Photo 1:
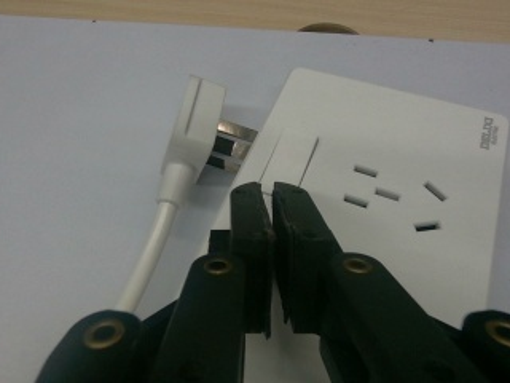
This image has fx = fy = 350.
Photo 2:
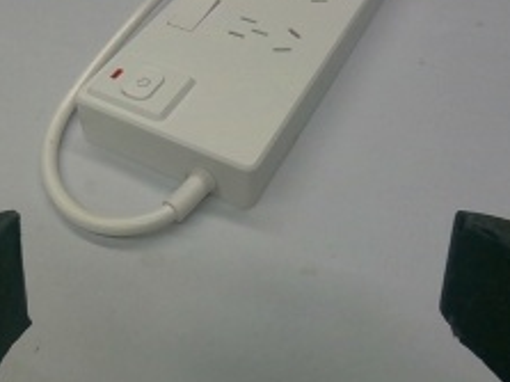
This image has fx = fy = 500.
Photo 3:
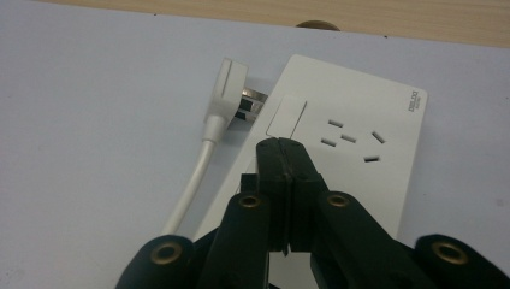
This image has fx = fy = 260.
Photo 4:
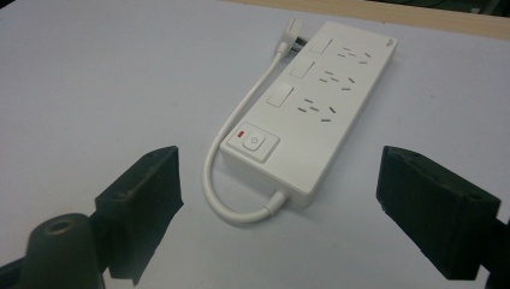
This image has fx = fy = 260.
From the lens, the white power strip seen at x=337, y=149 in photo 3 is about 137 millimetres away.
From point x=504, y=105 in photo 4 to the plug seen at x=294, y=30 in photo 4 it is 221 millimetres.
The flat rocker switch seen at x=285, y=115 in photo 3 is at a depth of 148 millimetres.
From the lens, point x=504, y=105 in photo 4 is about 252 millimetres away.
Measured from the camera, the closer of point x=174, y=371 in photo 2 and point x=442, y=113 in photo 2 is point x=174, y=371 in photo 2.
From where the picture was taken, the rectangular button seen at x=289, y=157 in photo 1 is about 127 millimetres away.
